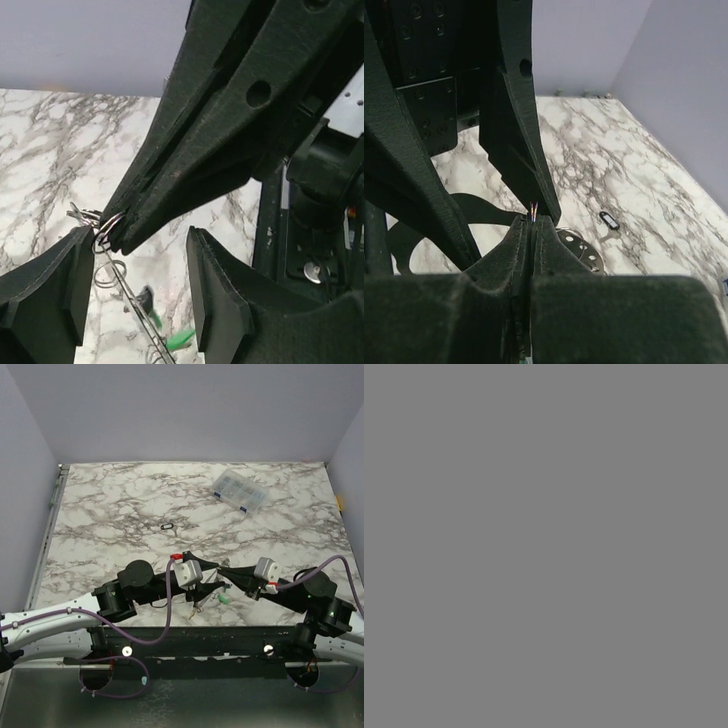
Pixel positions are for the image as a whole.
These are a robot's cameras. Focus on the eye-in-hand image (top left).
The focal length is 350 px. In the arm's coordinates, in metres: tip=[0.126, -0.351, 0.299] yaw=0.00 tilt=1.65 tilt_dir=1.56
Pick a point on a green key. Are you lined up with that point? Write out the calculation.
Green key: pixel (180, 337)
Spot straight below the gripper: (140, 236)
Error right in the picture ~ 0.003 m
Error up in the picture ~ 0.068 m (measured parallel to the ground, though from here the point appears below the landing spot)
Picture right, in the arm's axes = (cos(yaw), sin(yaw)) = (cos(0.00), sin(0.00)) = (1.000, 0.000)
Picture up, in the arm's axes = (-sin(yaw), cos(yaw)) = (0.000, 1.000)
Move = error right * picture right + error up * picture up = 0.003 * (1.000, 0.000) + 0.068 * (0.000, 1.000) = (0.003, 0.068) m
Goal = tip + move = (0.126, -0.351) + (0.003, 0.068) = (0.129, -0.283) m
Distance to move = sqrt(0.003**2 + 0.068**2) = 0.068 m
Lined up (within 0.02 m)? 0.068 >= 0.02, so no
